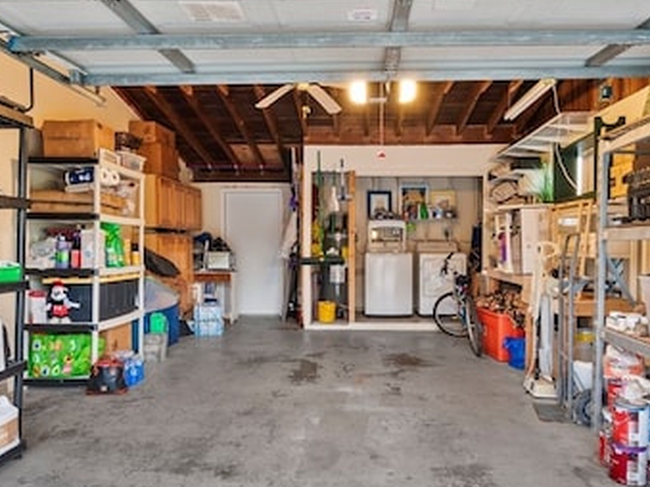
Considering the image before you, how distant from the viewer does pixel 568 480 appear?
2.81 metres

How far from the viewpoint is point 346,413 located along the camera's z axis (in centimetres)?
405

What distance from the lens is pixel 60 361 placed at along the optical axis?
494 centimetres

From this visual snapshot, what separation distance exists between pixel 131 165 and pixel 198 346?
89.2 inches

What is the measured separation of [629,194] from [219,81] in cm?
259

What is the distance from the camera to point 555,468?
117 inches

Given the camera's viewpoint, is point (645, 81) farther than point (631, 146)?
Yes

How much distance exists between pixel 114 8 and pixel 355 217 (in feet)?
19.9

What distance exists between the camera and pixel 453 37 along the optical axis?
2845mm

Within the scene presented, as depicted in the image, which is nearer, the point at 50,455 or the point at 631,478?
the point at 631,478

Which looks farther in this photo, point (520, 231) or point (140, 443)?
point (520, 231)

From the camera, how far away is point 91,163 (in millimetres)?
5115

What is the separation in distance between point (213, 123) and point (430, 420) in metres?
6.03

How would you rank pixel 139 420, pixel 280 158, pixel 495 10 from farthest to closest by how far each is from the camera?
1. pixel 280 158
2. pixel 139 420
3. pixel 495 10

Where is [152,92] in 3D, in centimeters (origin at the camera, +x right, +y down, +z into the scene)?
(-225, -197, 768)

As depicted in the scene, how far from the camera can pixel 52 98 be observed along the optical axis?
19.1ft

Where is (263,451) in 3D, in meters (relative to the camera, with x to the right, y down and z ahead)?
(-0.35, 1.23, 3.32)

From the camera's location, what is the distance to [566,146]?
5477 millimetres

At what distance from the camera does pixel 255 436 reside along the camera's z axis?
3.59 metres

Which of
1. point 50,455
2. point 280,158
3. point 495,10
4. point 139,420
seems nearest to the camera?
point 495,10

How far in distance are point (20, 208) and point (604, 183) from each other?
11.3ft

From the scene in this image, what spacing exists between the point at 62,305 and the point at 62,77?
2100 mm

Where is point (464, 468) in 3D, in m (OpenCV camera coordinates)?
(0.77, 1.23, 3.01)
